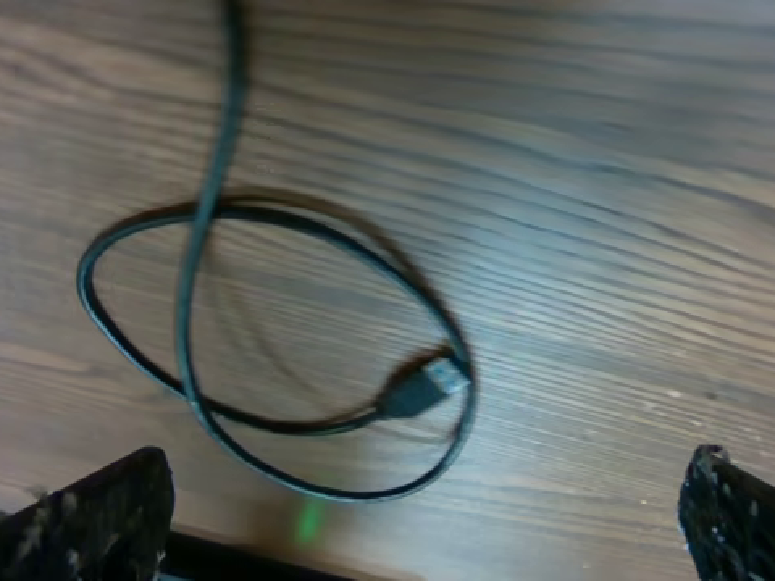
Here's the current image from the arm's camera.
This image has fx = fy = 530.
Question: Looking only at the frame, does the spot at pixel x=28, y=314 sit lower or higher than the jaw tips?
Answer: Higher.

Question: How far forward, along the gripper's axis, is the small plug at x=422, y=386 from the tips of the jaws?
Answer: 3.9 inches.

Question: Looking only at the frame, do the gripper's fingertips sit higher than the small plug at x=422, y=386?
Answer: No.

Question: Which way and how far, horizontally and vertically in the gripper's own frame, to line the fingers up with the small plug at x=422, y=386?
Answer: Left 0.1 inches, down 2.1 inches.

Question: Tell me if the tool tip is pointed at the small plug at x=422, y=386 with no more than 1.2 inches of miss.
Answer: No.

